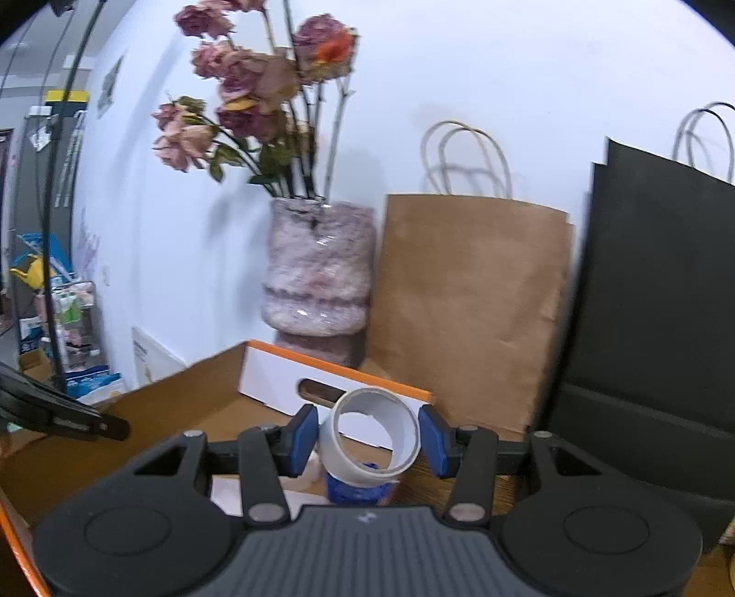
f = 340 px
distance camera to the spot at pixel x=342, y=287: 14.5 in
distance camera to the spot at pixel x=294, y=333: 14.6 in
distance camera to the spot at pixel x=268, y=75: 9.4 in
